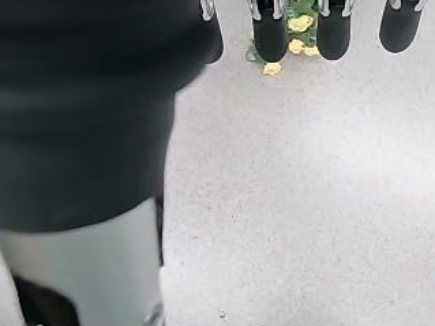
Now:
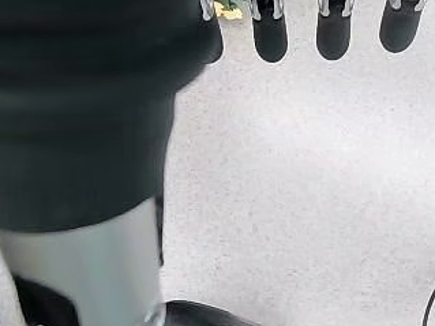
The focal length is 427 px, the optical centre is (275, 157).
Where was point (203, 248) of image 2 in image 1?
[289, 279]
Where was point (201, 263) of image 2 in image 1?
[287, 294]
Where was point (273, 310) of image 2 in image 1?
out of view
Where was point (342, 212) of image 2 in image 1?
[426, 244]
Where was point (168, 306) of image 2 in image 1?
out of view
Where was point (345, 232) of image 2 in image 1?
[430, 265]
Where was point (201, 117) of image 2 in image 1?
[282, 150]
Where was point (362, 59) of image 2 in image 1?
out of view
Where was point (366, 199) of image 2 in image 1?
out of view
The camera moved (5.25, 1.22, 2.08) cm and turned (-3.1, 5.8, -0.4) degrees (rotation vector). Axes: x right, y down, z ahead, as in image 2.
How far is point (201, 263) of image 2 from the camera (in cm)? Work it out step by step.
Match in image 1: (287, 294)
Lens distortion: small
Without the rotation = (287, 294) rotated by (3.1, -5.8, 0.4) degrees = (243, 269)
Parallax in x = 243 - 201 = 42 px
Pixels from centre = 243 - 275 = -32 px
Depth = (focal length · move right - pixels from centre · move ahead) / parallax = (427 · 5.25 - (-32) · 2.08) / 42 = (2241.75 - (-66.56)) / 42 = 2308.31 / 42 = 55.0 cm
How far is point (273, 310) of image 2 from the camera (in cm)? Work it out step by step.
Match in image 1: out of view, so can't triangulate
Depth ≈ 55.2 cm
